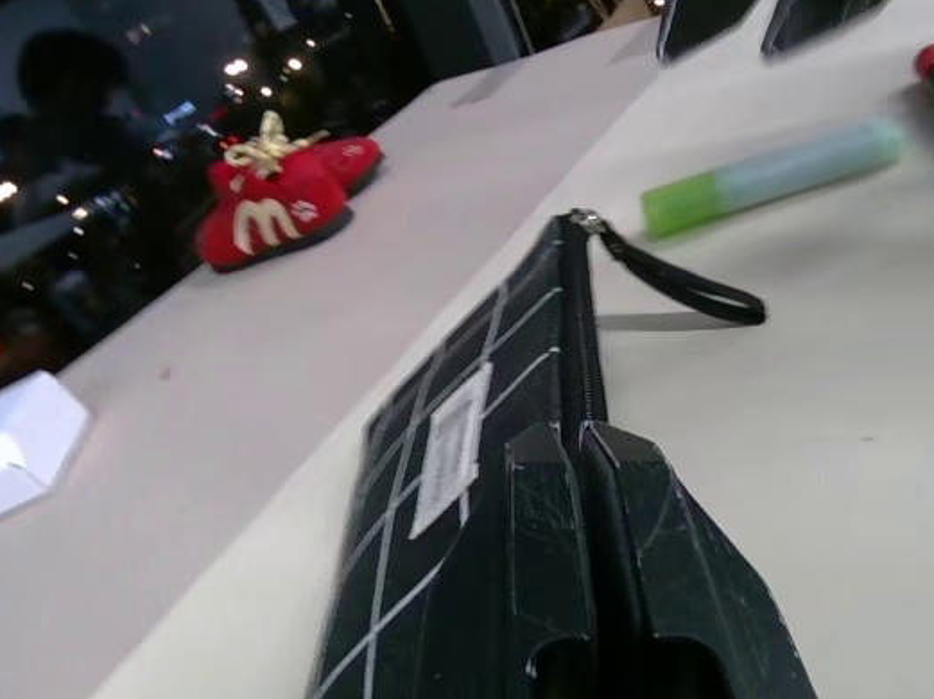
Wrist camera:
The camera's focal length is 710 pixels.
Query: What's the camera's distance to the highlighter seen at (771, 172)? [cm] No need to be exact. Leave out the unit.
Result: 30
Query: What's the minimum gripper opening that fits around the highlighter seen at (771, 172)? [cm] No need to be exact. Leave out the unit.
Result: 2
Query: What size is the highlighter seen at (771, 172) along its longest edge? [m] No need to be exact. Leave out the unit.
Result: 0.11
